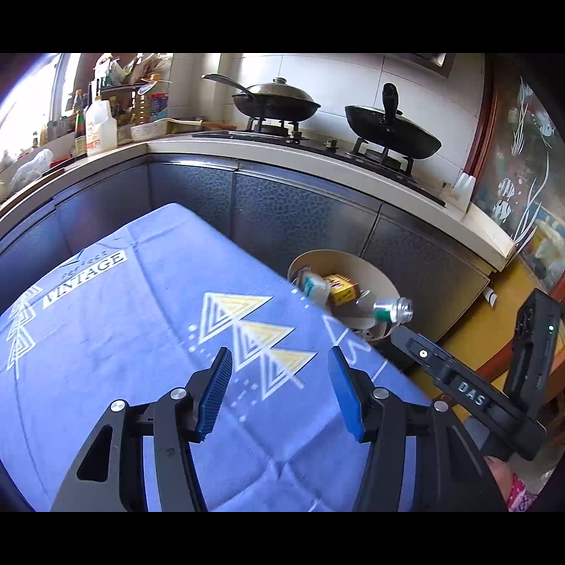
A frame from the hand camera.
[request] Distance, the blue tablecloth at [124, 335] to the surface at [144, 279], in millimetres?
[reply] ~86 mm
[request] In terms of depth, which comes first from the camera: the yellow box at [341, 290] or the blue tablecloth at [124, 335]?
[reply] The blue tablecloth, I think.
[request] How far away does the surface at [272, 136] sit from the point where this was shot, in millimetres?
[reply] Approximately 523 mm.
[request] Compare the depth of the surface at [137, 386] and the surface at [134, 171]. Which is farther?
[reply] The surface at [134, 171] is the farther one.
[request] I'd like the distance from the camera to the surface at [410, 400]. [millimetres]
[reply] About 188 mm from the camera.
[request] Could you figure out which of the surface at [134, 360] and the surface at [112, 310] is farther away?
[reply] The surface at [112, 310], I'd say.
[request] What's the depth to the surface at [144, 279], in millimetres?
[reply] That's 244 mm.
